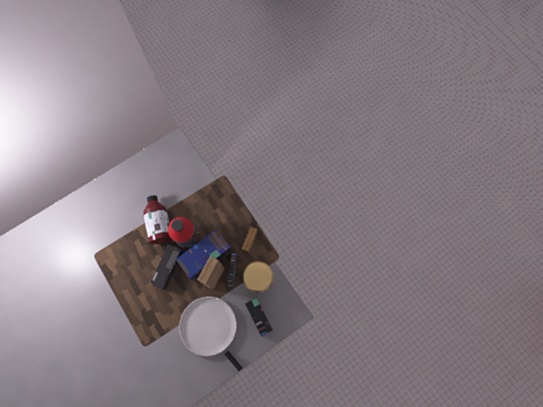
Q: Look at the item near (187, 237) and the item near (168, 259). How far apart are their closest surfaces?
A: 0.4 in
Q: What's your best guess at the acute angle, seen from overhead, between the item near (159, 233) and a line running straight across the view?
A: 74 deg
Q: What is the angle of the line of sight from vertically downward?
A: 16 deg
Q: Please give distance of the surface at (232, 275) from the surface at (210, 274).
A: 4.2 in
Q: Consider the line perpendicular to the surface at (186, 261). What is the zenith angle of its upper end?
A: 0 deg
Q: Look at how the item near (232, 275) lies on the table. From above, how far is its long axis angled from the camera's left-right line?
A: 83 deg
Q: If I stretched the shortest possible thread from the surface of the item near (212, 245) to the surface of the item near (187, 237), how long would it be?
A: 0.5 in
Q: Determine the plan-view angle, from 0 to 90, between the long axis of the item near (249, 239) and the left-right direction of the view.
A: 69 deg
